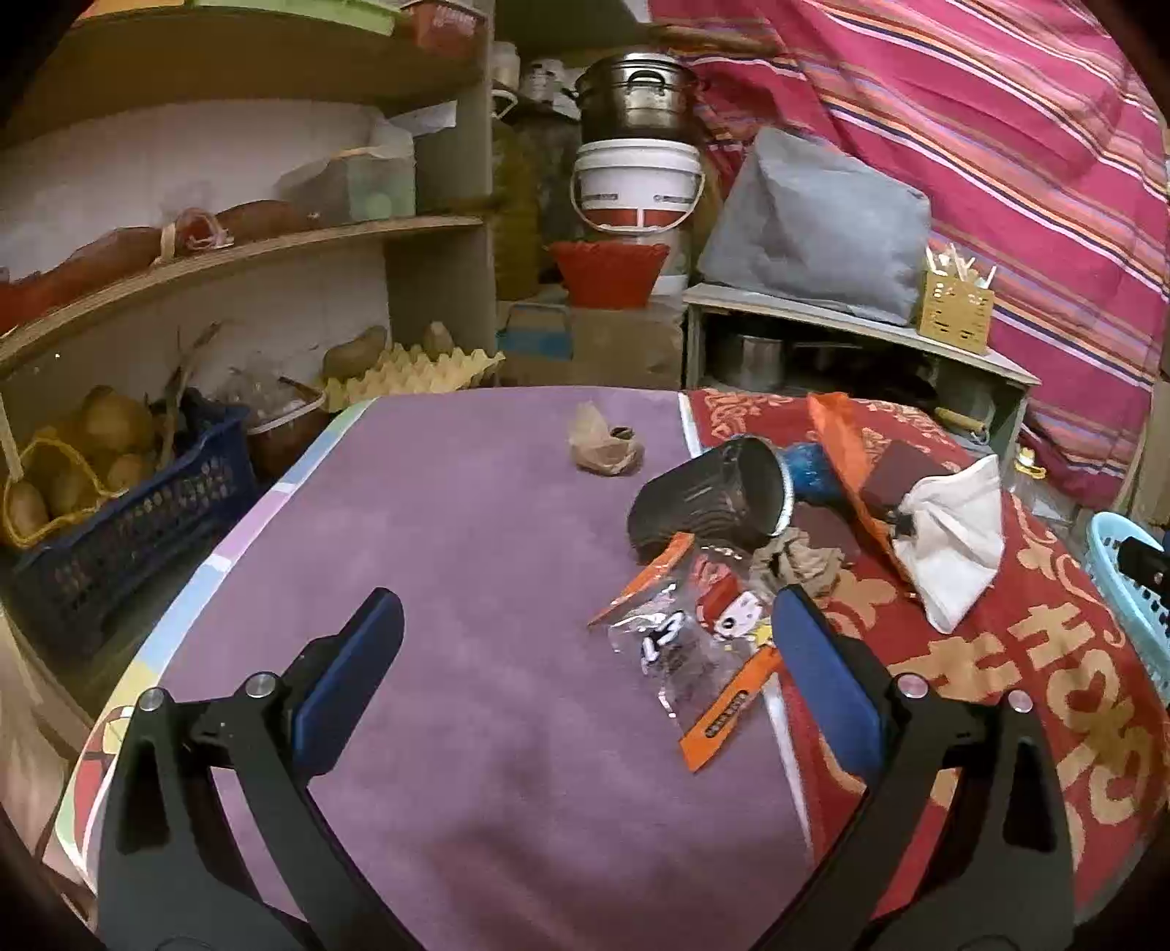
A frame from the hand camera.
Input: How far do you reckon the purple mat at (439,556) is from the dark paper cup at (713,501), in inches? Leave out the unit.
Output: 6.5
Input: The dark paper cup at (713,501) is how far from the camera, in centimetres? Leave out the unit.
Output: 22.3
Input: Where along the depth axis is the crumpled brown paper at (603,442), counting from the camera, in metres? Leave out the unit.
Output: 0.335
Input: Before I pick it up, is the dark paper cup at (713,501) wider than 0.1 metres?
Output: No.
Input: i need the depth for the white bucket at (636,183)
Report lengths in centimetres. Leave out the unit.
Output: 84.4
